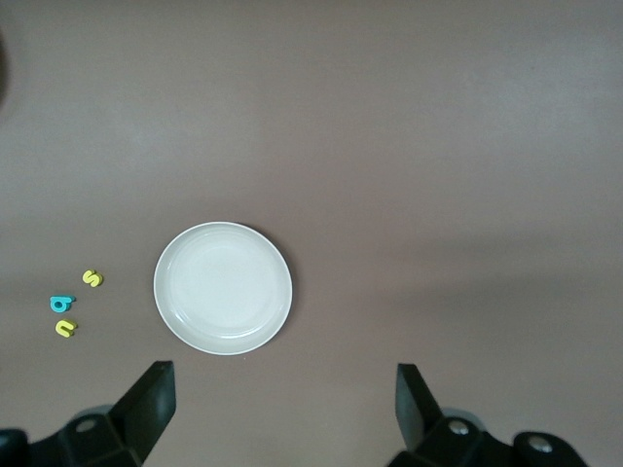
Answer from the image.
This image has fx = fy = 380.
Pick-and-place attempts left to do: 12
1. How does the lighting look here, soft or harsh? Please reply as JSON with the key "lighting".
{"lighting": "soft"}
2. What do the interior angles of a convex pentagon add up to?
The interior angles of a convex pentagon add up to 540 degrees.
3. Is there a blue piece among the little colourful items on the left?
Yes, there is.
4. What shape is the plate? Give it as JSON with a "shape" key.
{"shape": "round"}
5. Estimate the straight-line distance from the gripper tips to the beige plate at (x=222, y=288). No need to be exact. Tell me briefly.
The gap is 41 cm.
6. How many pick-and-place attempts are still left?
There are 12 attempts left to do.
